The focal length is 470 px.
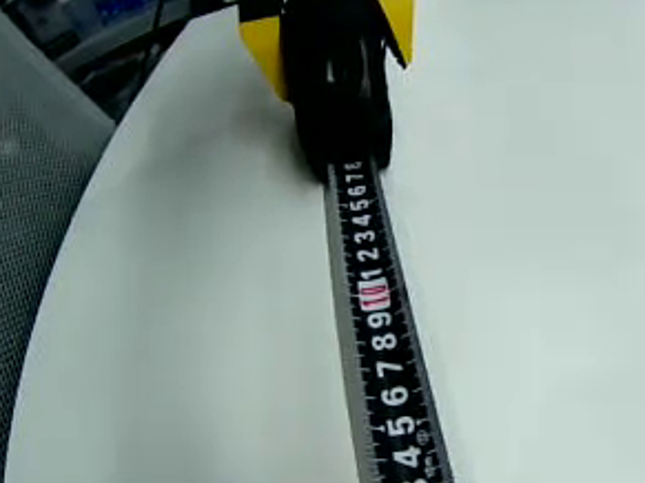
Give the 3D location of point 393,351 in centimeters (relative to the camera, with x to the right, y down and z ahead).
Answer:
(2.3, 3.5, 14.7)

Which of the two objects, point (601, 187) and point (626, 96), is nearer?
point (601, 187)

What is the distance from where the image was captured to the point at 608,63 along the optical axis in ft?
0.96

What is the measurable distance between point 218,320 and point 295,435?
0.06 m

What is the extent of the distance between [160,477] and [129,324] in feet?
0.25

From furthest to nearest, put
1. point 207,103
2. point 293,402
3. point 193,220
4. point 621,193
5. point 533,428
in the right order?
point 207,103 > point 193,220 > point 621,193 > point 293,402 > point 533,428

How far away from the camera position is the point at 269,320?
0.18 m

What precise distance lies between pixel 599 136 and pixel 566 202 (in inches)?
2.67

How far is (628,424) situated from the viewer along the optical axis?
0.12 m

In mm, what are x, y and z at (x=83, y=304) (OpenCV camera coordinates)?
(-127, 25, 222)

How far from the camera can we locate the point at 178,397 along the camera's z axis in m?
0.17

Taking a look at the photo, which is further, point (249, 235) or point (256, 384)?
point (249, 235)

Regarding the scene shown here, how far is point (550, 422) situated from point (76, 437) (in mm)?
187

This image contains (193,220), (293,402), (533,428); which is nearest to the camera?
(533,428)

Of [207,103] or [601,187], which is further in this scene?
[207,103]

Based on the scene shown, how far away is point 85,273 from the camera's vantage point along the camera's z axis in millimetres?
239

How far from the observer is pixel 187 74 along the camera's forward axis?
1.327ft

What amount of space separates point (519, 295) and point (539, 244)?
29mm

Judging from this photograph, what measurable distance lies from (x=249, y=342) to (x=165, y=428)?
0.05 meters

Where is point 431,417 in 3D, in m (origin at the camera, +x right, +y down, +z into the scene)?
(0.030, 0.050, 0.124)

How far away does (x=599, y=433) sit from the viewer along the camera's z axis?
120 mm

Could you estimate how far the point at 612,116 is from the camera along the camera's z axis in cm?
23.9

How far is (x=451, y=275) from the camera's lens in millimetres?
178
